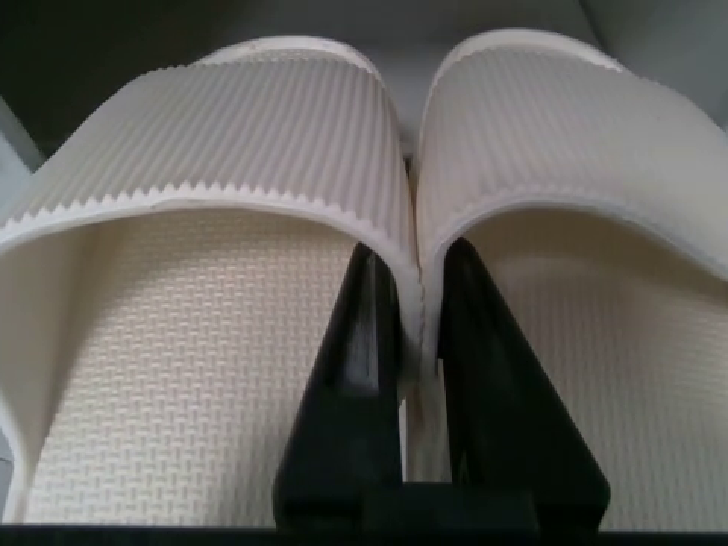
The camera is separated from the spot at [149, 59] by 36.2cm.
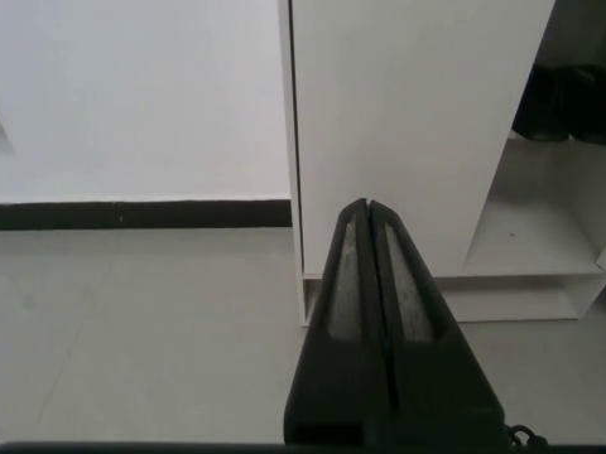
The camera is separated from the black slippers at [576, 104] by 50.9cm.
